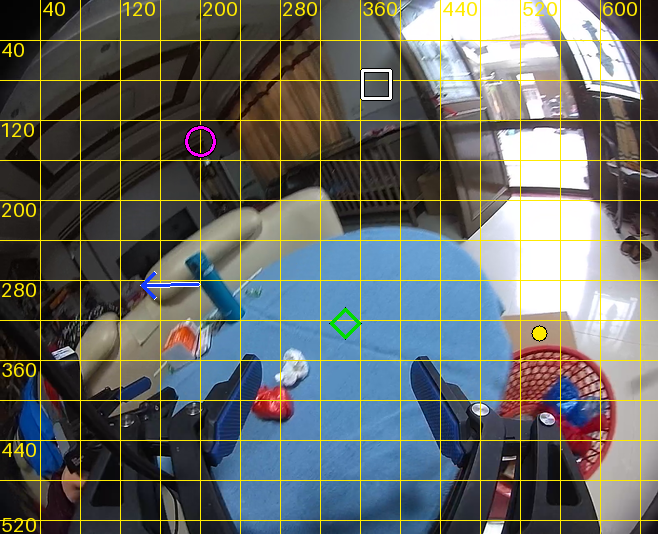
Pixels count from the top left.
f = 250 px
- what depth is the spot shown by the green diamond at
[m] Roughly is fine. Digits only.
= 0.5
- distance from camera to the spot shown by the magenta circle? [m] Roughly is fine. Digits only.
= 3.8
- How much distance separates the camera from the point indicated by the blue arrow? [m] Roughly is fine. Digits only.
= 2.3
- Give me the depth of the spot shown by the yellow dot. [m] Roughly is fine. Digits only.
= 0.4
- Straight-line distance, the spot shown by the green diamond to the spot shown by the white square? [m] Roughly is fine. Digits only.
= 2.7
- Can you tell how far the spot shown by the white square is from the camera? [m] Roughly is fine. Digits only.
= 2.0
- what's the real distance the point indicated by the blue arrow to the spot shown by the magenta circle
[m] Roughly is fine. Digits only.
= 3.2
